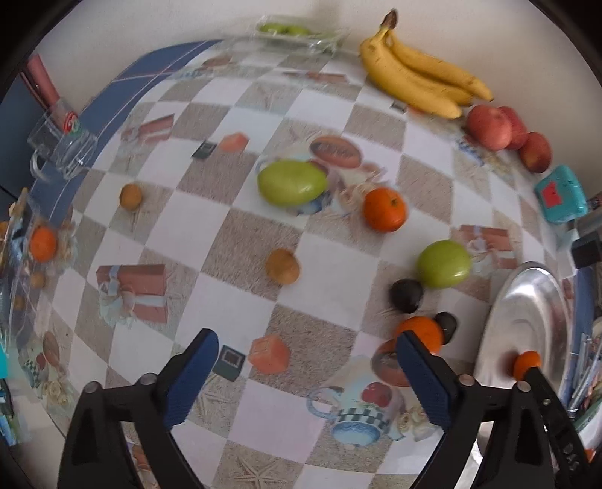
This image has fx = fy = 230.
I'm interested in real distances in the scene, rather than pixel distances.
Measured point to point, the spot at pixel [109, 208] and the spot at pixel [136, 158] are 2.7 in apart.
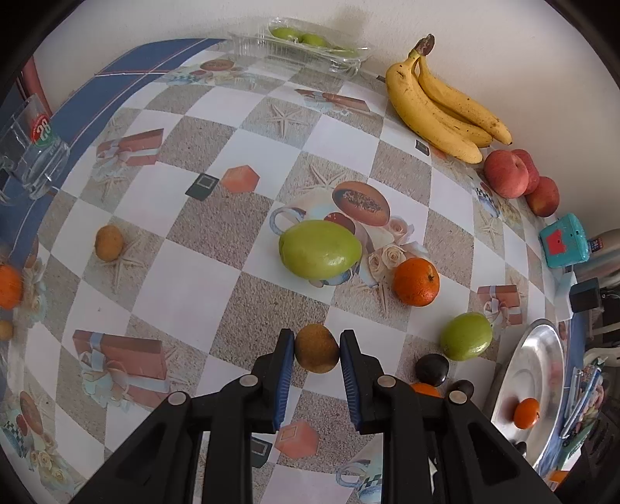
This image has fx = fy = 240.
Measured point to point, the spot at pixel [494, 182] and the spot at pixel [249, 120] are 12.8 in apart.
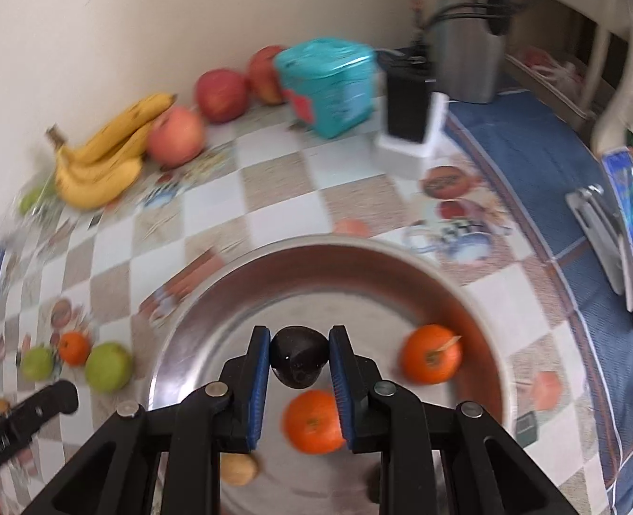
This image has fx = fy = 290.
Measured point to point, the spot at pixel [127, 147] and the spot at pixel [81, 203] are 4.0 in apart.
